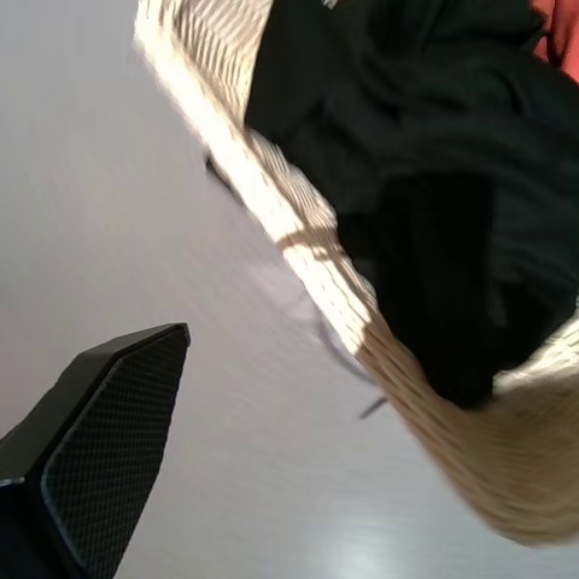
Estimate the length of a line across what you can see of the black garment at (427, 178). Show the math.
Physical span ≈ 12.4 cm
Edges: (341, 239), (569, 80)
Apparent span = √((569 − 341)² + (239 − 80)²) = 278 px
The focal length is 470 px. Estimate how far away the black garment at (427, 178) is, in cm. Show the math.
Distance = focal length × physical span ÷ apparent span = 470 × 12.4 ÷ 278 = 21.0 cm
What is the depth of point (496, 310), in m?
0.215
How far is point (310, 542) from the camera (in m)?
0.669
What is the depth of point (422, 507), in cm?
63.4
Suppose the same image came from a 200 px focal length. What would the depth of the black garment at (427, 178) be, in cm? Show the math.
Distance = focal length × physical span ÷ apparent span = 200 × 12.4 ÷ 278 = 8.9 cm
